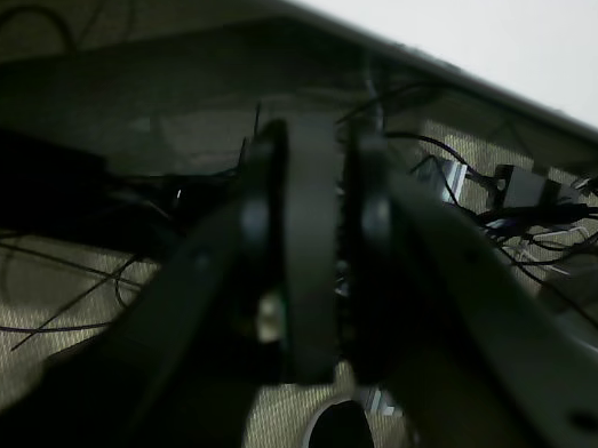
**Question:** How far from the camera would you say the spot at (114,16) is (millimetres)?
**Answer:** ~767mm

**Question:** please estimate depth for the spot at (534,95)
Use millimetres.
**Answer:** ~126mm

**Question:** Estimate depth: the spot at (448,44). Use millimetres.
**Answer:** ~116mm

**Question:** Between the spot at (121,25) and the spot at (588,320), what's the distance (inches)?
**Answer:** ~33in

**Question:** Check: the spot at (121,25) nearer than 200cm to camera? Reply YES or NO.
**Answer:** YES

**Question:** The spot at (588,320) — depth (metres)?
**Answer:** ~1.02m

